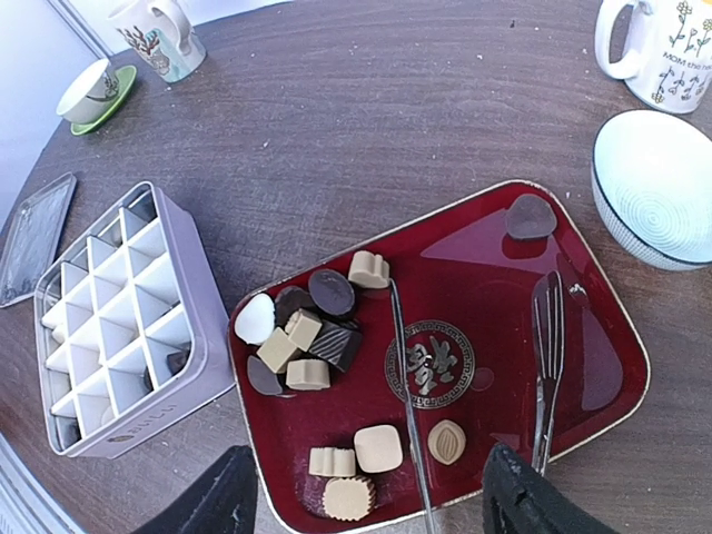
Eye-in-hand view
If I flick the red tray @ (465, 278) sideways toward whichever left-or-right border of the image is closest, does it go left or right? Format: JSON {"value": "right"}
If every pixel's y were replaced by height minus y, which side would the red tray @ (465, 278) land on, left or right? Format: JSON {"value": "right"}
